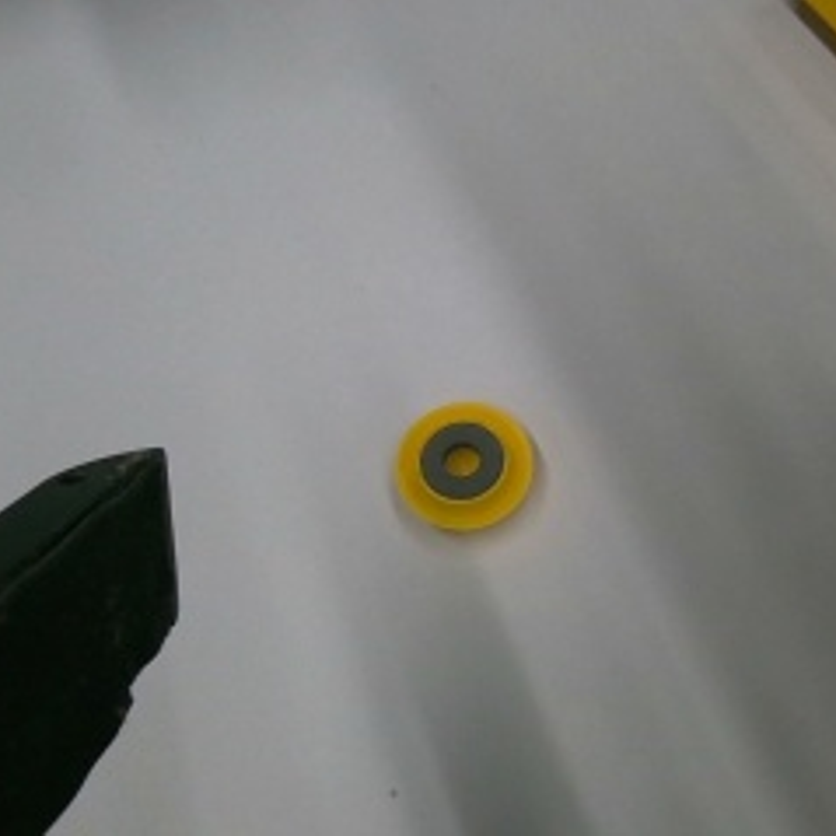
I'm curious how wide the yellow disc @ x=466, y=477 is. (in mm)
30
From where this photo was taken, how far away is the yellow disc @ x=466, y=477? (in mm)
163
